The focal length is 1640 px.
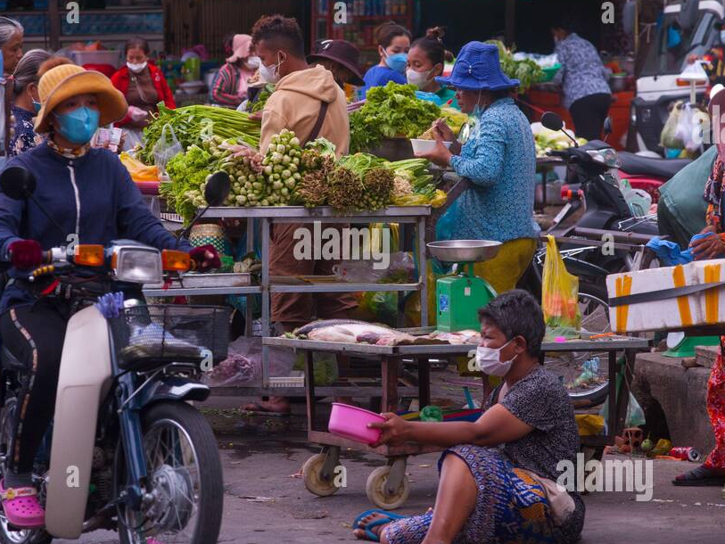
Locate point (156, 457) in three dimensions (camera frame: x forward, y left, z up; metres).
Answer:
(5.38, 0.68, -0.61)

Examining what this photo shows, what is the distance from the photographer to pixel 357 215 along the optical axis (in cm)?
835

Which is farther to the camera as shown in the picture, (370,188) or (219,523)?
(370,188)

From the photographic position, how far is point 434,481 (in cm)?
776

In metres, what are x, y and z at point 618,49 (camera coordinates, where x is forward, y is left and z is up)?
(21.68, -3.37, 2.93)

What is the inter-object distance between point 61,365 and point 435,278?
149 inches

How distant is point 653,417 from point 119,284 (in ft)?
13.8

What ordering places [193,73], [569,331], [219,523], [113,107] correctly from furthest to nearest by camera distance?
[193,73], [569,331], [113,107], [219,523]

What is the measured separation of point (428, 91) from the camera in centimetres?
1208

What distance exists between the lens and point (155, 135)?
31.4ft

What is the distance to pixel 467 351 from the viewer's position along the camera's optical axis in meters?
7.32

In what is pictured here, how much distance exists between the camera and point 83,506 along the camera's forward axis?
17.9 ft

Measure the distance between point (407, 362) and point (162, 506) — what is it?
438 cm

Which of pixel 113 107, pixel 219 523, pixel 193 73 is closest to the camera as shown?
pixel 219 523

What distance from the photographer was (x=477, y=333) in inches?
305

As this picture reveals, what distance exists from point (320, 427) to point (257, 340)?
1354 millimetres

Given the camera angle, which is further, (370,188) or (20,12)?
(20,12)

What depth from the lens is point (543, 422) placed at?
20.4 feet

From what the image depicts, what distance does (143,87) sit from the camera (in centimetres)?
1618

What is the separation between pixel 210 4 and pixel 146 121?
7.25 meters

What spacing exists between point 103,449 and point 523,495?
160 centimetres

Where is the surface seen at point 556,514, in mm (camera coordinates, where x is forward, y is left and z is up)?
(6240, -739, -920)

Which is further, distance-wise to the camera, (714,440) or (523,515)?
(714,440)
